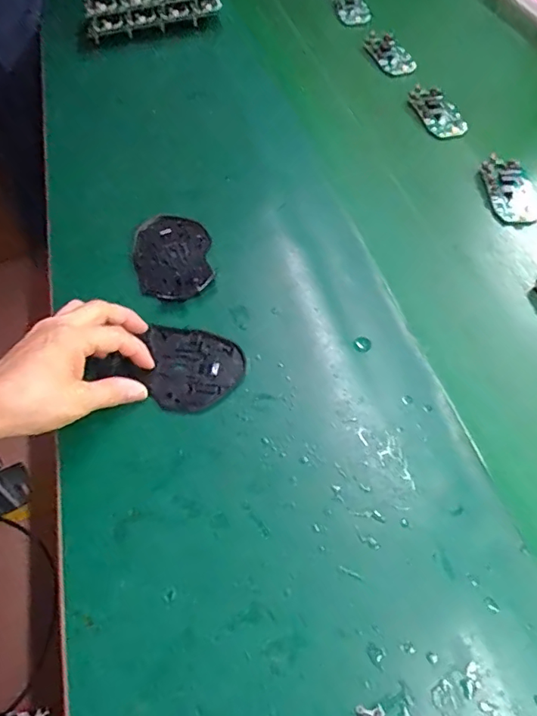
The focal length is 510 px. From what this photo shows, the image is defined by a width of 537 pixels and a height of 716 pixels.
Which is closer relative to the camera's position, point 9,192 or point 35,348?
point 35,348

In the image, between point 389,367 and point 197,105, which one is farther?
point 197,105

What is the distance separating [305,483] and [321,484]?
11mm

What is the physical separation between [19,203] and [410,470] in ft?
3.829

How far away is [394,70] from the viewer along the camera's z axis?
0.644m

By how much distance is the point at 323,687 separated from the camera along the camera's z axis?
29.1 cm

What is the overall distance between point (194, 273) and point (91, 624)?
0.287 m

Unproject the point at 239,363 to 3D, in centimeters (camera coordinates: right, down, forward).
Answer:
(-2.3, 0.5, 40.7)

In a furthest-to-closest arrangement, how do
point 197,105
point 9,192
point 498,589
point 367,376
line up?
1. point 9,192
2. point 197,105
3. point 367,376
4. point 498,589

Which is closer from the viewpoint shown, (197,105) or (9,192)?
(197,105)

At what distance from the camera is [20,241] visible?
135.4 cm

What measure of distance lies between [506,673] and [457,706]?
3.5 centimetres

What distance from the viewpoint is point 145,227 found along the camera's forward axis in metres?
0.505

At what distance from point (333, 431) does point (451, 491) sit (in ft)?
0.299

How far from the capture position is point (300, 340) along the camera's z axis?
1.383ft

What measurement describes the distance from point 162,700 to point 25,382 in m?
0.213

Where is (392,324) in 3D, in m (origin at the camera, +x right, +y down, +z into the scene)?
(0.103, -0.028, 0.423)

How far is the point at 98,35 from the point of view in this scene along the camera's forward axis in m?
0.658

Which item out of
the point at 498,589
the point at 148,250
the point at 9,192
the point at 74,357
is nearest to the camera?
the point at 498,589

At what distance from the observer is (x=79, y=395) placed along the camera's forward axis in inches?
13.98

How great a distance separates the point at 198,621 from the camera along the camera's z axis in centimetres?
31.4

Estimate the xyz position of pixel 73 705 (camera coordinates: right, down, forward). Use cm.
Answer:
(-11.3, 20.2, 29.3)

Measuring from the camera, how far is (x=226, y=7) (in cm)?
67.5
